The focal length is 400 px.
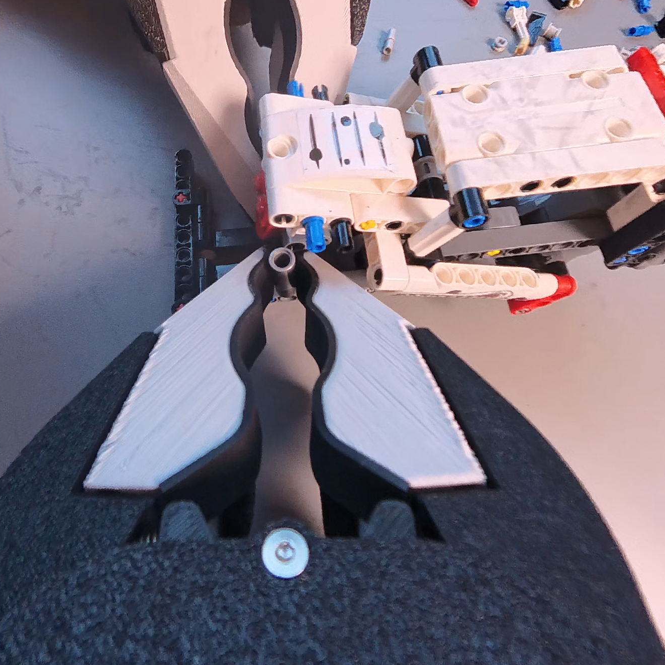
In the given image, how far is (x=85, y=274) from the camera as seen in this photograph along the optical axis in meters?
0.15

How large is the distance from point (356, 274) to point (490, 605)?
5.24 inches

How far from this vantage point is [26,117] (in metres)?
0.17

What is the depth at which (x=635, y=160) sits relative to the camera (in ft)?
0.34

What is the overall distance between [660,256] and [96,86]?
23.9 centimetres

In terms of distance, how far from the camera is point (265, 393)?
0.16m

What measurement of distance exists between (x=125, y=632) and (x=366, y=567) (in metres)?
0.03

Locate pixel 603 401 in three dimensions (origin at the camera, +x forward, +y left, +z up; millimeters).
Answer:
(182, -109, -26)

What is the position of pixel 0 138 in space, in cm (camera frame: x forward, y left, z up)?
(16.1, 15.2, 8.9)

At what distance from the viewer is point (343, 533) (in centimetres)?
14.9

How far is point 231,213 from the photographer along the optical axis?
0.568 ft

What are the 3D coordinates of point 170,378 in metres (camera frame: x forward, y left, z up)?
(0.081, 0.034, -0.009)

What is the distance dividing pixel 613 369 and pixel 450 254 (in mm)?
107

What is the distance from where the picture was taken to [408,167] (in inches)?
4.15

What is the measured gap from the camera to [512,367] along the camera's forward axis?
17.9 cm

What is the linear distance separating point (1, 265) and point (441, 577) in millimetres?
184

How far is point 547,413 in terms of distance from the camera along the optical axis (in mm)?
177
